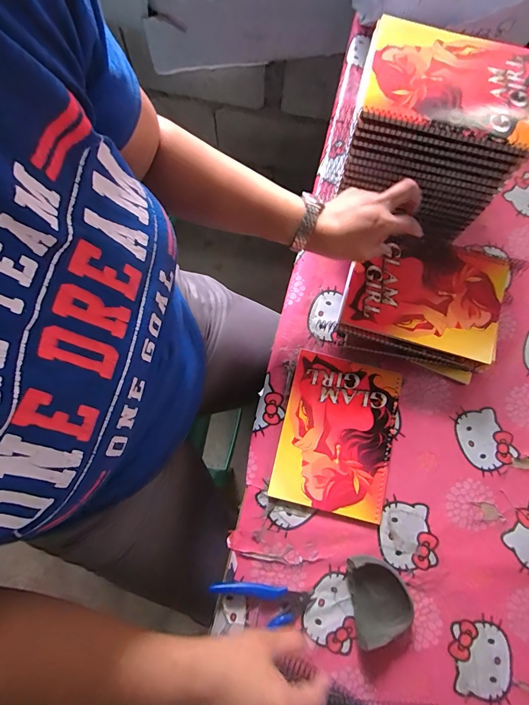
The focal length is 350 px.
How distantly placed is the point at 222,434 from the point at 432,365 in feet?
2.646

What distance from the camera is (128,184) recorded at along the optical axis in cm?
25.5

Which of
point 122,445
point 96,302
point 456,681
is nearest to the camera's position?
point 96,302

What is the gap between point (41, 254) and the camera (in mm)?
207

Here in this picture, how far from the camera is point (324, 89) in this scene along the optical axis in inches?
38.51

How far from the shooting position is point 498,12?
21.80 inches

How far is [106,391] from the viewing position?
246 mm

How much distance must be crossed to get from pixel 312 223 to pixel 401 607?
45.7cm

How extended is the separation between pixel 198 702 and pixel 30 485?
240mm

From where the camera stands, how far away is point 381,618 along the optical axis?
40.0 centimetres

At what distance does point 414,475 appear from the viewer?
1.503ft

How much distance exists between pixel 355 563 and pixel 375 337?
27.5 centimetres

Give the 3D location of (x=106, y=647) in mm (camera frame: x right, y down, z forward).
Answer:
(-134, 252, 296)

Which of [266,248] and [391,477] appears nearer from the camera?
[391,477]

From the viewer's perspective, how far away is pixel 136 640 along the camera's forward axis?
30.8cm

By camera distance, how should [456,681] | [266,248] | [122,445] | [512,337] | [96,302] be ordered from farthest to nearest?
[266,248] > [512,337] > [456,681] > [122,445] > [96,302]

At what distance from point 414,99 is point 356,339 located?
28.7 centimetres

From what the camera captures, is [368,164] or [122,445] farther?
[368,164]

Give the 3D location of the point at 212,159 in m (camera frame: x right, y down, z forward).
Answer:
(-0.057, -0.210, 0.377)

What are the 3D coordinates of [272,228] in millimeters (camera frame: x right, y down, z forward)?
(9, -145, 406)

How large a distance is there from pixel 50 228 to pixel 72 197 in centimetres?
3.0

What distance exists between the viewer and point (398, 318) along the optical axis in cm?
45.4

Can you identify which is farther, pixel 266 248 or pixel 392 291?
pixel 266 248
